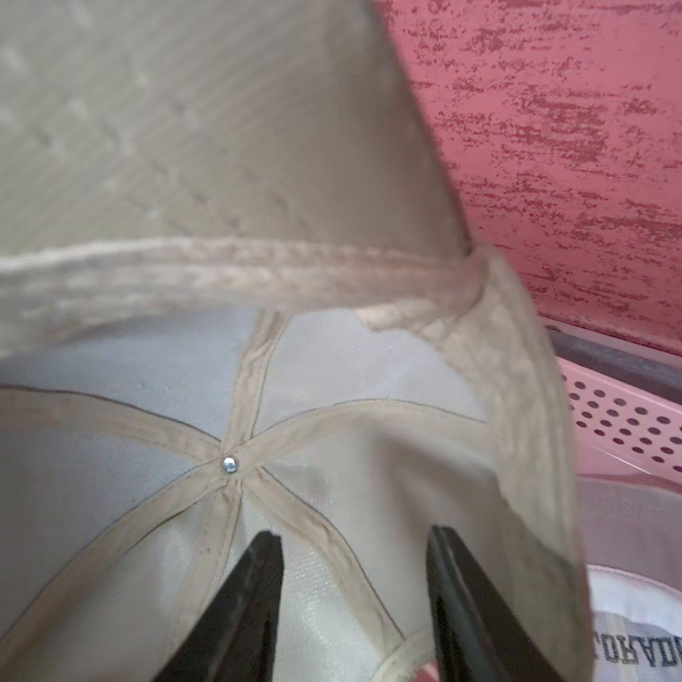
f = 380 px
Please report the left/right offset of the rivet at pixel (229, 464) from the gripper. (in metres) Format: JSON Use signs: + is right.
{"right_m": -0.069}
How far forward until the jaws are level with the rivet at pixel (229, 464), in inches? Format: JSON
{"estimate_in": 3.8}
